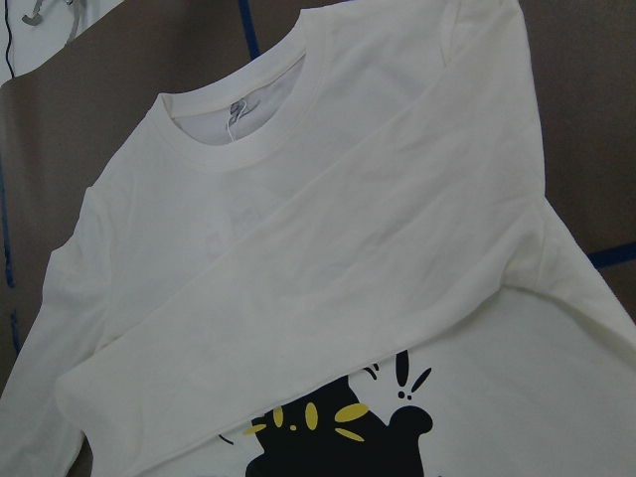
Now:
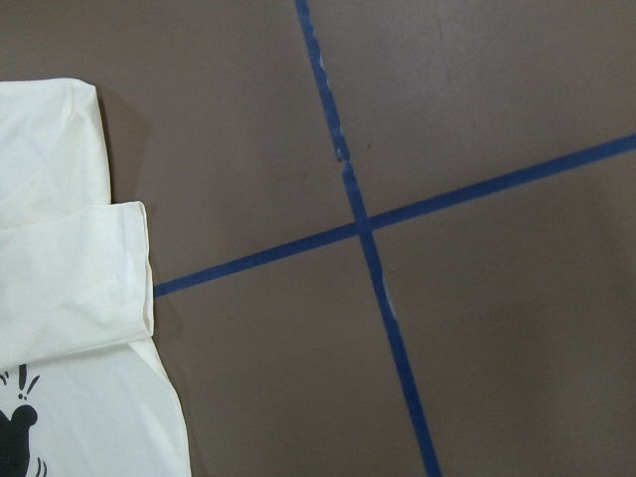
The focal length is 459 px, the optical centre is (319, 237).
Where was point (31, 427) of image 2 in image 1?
[422, 436]
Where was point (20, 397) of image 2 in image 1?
[401, 395]
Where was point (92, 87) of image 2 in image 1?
out of view
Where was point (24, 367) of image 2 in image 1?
[404, 355]
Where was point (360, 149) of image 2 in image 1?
out of view
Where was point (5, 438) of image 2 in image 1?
[380, 447]
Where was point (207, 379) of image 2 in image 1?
out of view
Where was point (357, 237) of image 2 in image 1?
out of view
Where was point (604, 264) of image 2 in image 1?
out of view
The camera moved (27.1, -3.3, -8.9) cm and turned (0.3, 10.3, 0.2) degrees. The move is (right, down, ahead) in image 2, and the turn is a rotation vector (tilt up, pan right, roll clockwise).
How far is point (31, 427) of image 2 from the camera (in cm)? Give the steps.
Same point in image 1: (422, 436)
Lens distortion: small
With the camera's turn undone = (422, 436) rotated by (-0.3, -10.3, -0.2) degrees = (339, 434)
Parallax in x = 339 - 31 = 308 px
Pixels from centre = 339 - 319 = 20 px
Depth = (focal length × move right - pixels from centre × move ahead) / parallax = (459 × 27.1 - 20 × (-8.9)) / 308 = (12438.9 - (-178)) / 308 = 12616.9 / 308 = 41.0 cm
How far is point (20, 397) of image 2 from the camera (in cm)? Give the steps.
Same point in image 1: (401, 395)
Lens distortion: small
With the camera's turn undone = (401, 395) rotated by (-0.3, -10.3, -0.2) degrees = (318, 395)
Parallax in x = 318 - 20 = 298 px
Pixels from centre = 318 - 319 = -1 px
Depth = (focal length × move right - pixels from centre × move ahead) / parallax = (459 × 27.1 - (-1) × (-8.9)) / 298 = (12438.9 - 8.9) / 298 = 12430 / 298 = 41.7 cm
